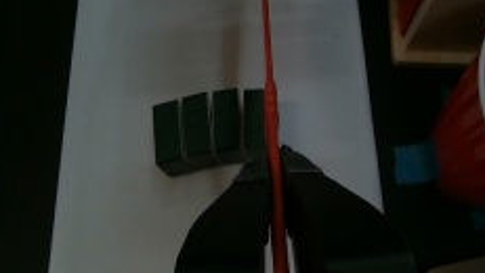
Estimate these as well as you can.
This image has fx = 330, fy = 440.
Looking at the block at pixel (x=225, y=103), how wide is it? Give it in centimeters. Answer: about 2.1 centimeters
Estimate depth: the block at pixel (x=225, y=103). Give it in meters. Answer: about 0.262 meters
